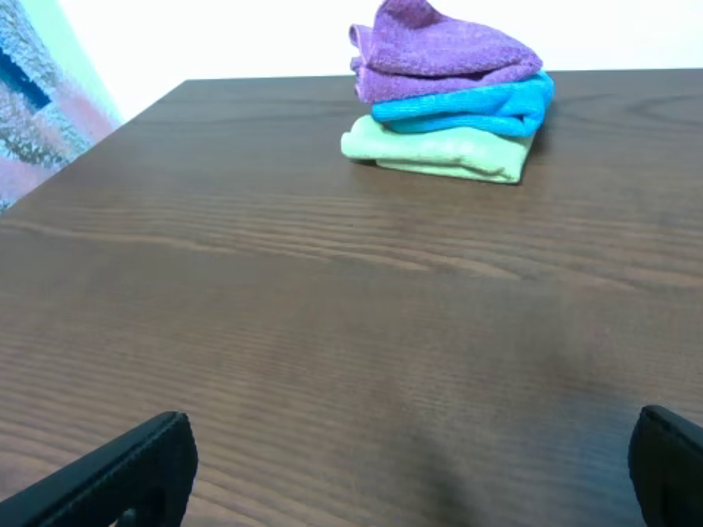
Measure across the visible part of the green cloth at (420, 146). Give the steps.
Actual size ≈ 16.4 cm
Endpoints: (341, 136), (523, 160)
Apparent size = √((523 − 341)² + (160 − 136)²) = 184 px
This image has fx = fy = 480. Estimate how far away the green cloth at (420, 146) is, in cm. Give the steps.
Depth = focal length × actual size ÷ apparent size = 480 × 16.4 ÷ 184 = 42.8 cm
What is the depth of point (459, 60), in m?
0.376
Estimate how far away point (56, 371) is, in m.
0.312
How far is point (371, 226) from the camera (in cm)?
38.2
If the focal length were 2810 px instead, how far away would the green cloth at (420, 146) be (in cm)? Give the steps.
Depth = focal length × actual size ÷ apparent size = 2810 × 16.4 ÷ 184 = 250.5 cm
